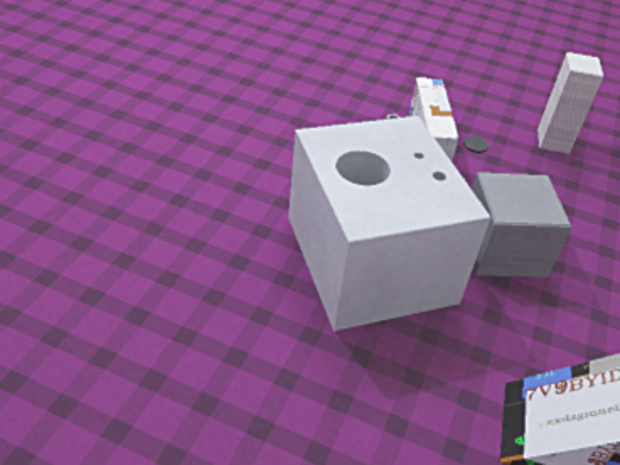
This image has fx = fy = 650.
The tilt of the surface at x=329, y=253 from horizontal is 90°.
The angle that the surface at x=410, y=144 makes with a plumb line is 89°.
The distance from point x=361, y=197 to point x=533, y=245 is 11 centimetres.
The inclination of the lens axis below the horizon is 45°.
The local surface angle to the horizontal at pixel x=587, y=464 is 90°.
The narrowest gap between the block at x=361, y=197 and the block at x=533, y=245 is 2 centimetres.
